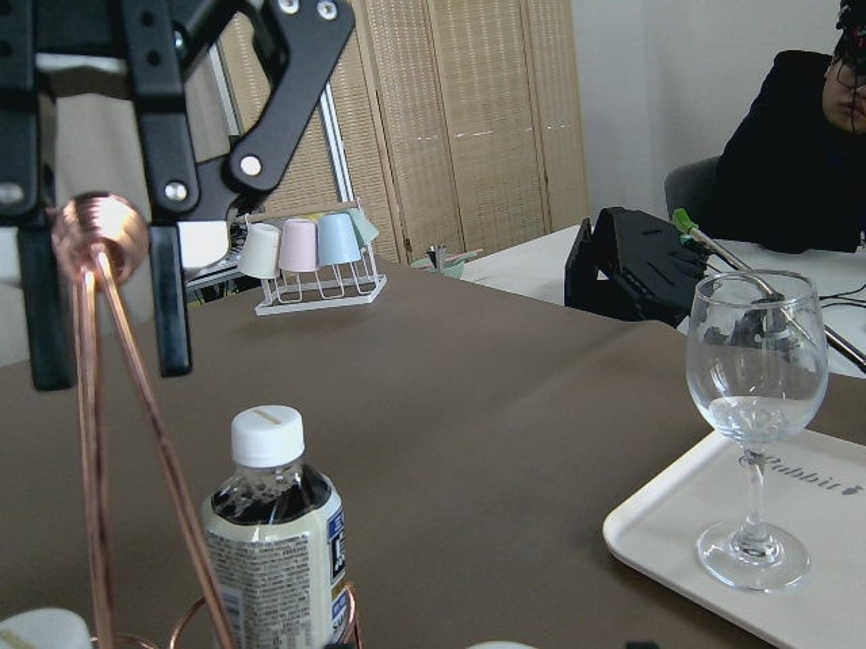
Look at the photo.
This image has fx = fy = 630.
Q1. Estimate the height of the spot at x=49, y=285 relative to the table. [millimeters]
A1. approx. 305 mm

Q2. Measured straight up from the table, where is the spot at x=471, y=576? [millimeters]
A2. approx. 0 mm

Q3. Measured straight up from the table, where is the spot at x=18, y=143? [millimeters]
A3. approx. 339 mm

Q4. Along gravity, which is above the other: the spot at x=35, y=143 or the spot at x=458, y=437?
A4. the spot at x=35, y=143

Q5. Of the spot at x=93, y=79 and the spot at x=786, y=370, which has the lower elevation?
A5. the spot at x=786, y=370

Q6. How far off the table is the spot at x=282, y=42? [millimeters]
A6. approx. 354 mm

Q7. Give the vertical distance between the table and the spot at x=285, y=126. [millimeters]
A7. approx. 331 mm

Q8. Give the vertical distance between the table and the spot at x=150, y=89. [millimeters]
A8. approx. 346 mm

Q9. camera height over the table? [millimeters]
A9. approx. 334 mm

